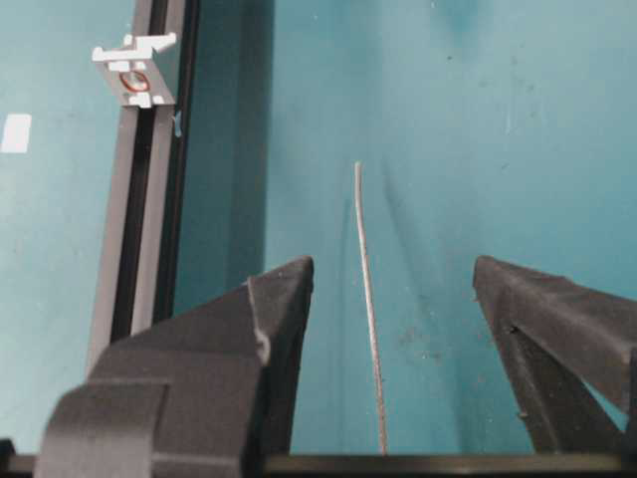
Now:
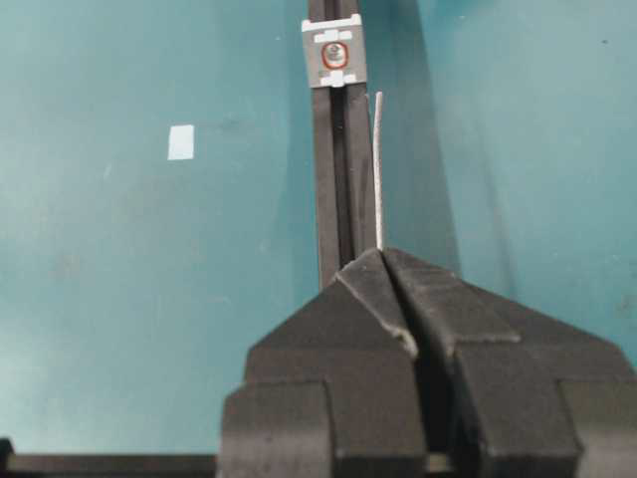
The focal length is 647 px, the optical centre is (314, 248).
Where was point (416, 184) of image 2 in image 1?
[237, 198]
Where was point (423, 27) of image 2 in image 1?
[273, 23]
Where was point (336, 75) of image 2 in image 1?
[143, 96]
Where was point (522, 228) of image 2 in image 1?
[328, 252]
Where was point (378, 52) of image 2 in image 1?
[224, 48]
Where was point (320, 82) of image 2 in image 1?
[129, 101]
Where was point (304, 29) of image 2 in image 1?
[94, 58]
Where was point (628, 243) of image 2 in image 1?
[422, 275]
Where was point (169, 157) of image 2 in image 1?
[3, 150]
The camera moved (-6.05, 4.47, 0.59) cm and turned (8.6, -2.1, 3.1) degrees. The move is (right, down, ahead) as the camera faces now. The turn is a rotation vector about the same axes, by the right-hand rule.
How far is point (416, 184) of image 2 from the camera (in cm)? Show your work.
Same point in image 1: (237, 198)
Lens distortion: small
With the camera's turn undone = (237, 198) rotated by (-8.6, 2.1, -3.1) degrees = (261, 299)
Shift in x = 261 - 416 = -155 px
Pixels from centre = 261 - 314 = -53 px
Depth = (focal length × move right - pixels from centre × move ahead) / shift = (647 × (-6.05) - (-53) × 0.59) / (-155) = (-3914.35 - (-31.27)) / (-155) = -3883.08 / (-155) = 25.1 cm
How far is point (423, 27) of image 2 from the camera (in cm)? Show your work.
Same point in image 1: (273, 23)
Lens distortion: small
With the camera's turn undone = (273, 23) rotated by (-8.6, 2.1, -3.1) degrees = (289, 129)
Shift in x = 289 - 423 = -134 px
Pixels from centre = 289 - 314 = -25 px
Depth = (focal length × move right - pixels from centre × move ahead) / shift = (647 × (-6.05) - (-25) × 0.59) / (-134) = (-3914.35 - (-14.75)) / (-134) = -3899.6 / (-134) = 29.1 cm
